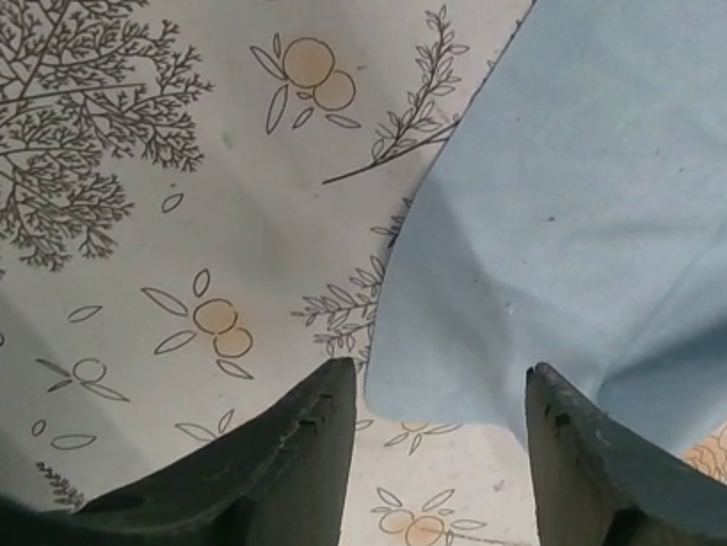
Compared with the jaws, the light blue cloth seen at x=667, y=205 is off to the right.
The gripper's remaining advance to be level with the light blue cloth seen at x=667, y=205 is 44 mm.
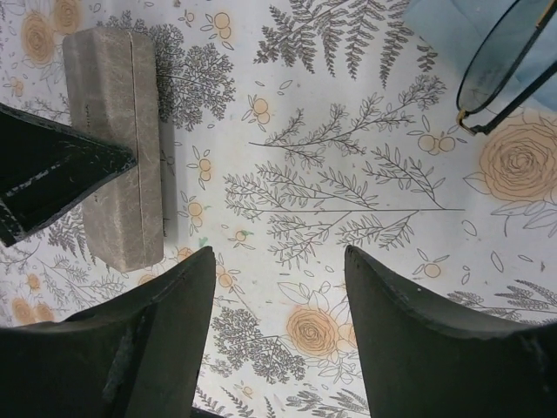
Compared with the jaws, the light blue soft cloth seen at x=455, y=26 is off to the right.
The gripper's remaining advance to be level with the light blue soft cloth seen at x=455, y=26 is 101 mm.
